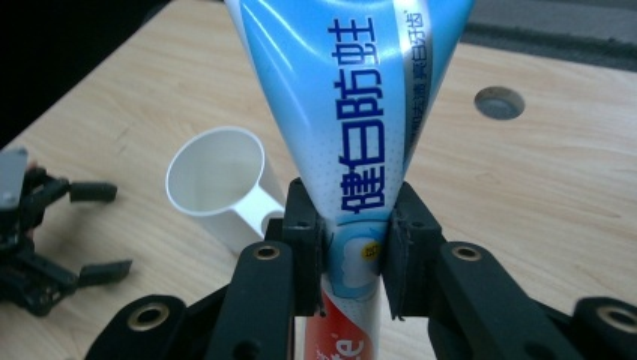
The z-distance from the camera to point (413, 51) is 2.7 in.
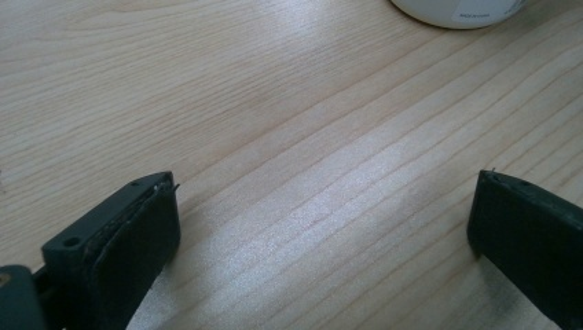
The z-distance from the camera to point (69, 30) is 5.7 in.
